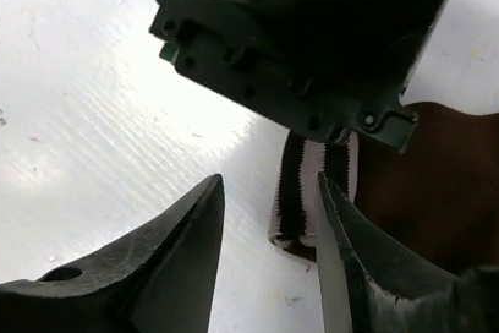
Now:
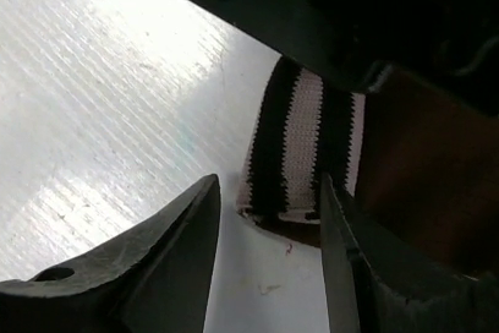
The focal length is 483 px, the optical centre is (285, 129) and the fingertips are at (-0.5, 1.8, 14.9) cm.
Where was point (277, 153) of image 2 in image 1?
[296, 192]
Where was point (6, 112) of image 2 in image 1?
[97, 173]
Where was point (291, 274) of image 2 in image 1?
[310, 288]
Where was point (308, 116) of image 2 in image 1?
[316, 163]
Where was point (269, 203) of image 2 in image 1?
[293, 229]
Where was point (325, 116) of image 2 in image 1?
[328, 162]
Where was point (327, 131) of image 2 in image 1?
[330, 171]
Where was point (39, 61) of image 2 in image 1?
[120, 136]
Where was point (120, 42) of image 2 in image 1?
[178, 119]
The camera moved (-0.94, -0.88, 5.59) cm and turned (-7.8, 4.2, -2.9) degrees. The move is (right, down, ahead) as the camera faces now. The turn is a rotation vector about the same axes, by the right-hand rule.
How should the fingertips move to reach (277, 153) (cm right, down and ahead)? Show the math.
In image 1: (296, 192)
Lens distortion: small
Corrected for the turn = (296, 192) rotated by (7.8, -4.2, 2.9) degrees = (259, 126)
Shift in y = 126 − 153 = -27 px
Pixels from centre = 126 − 129 = -3 px
Depth = (focal length × move down − pixels from centre × move ahead) ÷ shift = (483 × (-0.88) − (-3) × 5.59) ÷ (-27) = (-425.04 − (-16.77)) ÷ (-27) = -408.27 ÷ (-27) = 15.1 cm
Right of the camera = (x − centre x) × depth ÷ focal length = (277 − 285) × 15.1 ÷ 483 = -0.3 cm
Down from the camera = (y − centre y) × depth ÷ focal length = (153 − 129) × 15.1 ÷ 483 = 0.8 cm
From the fingertips = (right, down, depth) − fingertips = (-0.3, 0.8, 15.1) − (-0.5, 1.8, 14.9) = (0.2, -1.0, 0.2) cm
Would the fingertips close on that exact spot? maybe
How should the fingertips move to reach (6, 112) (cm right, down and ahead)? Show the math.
In image 1: (97, 173)
Lens distortion: small
Corrected for the turn = (97, 173) rotated by (7.8, -4.2, 2.9) degrees = (55, 97)
Shift in x = 55 − 6 = 49 px
Pixels from centre = 55 − 285 = -230 px
Depth = (focal length × move right − pixels from centre × move ahead) ÷ shift = (483 × (-0.94) − (-230) × 5.59) ÷ 49 = (-454.02 − (-1285.7)) ÷ 49 = 831.68 ÷ 49 = 17.0 cm
Right of the camera = (x − centre x) × depth ÷ focal length = (6 − 285) × 17.0 ÷ 483 = -9.8 cm
Down from the camera = (y − centre y) × depth ÷ focal length = (112 − 129) × 17.0 ÷ 483 = -0.6 cm
From the fingertips = (right, down, depth) − fingertips = (-9.8, -0.6, 17.0) − (-0.5, 1.8, 14.9) = (-9.3, -2.4, 2.1) cm
Would the fingertips close on that exact spot? no
